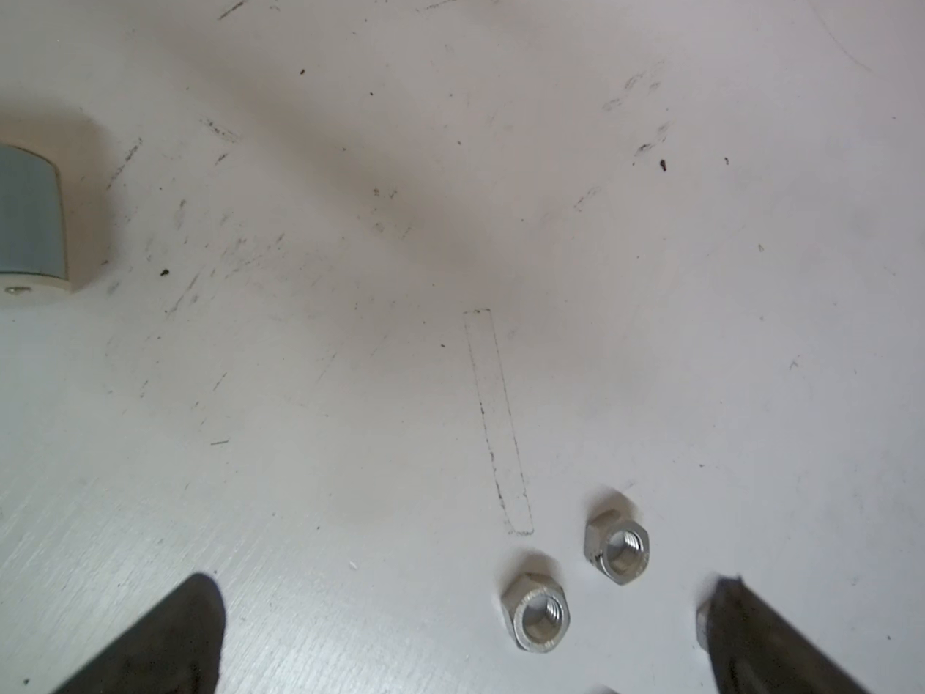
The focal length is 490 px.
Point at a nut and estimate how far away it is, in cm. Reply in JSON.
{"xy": [534, 599], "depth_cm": 19.7}
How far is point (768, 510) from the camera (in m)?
0.24
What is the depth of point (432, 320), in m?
0.20
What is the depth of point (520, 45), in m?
0.22
